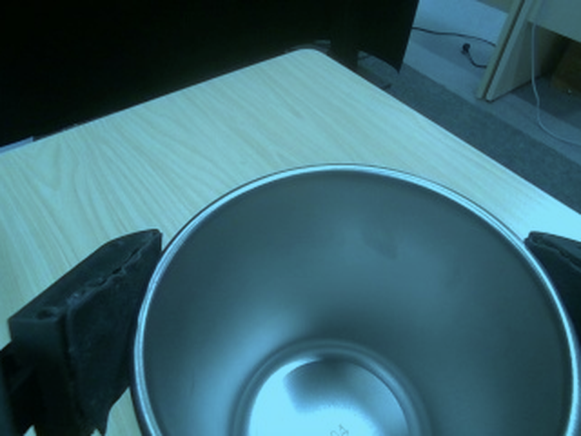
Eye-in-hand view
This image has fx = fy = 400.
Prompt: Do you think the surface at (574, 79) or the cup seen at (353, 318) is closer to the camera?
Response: The cup seen at (353, 318)

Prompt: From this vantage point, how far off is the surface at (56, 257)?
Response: 12.4 in

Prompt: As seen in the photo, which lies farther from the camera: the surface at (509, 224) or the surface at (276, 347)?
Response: The surface at (509, 224)

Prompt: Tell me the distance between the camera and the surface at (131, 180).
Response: 14.6 in

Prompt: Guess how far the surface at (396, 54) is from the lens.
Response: 51.7 in

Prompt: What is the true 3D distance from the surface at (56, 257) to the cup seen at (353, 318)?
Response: 11.4 in

